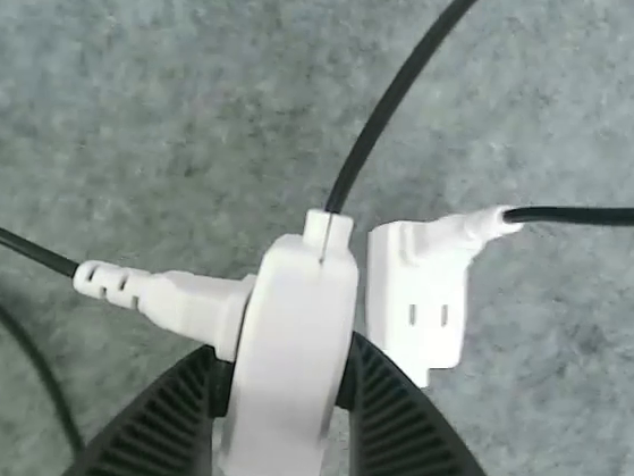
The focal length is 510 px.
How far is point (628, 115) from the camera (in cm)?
22.7
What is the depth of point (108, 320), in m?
0.165
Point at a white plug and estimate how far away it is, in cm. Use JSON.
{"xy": [420, 261], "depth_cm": 17.1}
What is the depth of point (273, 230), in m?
0.181
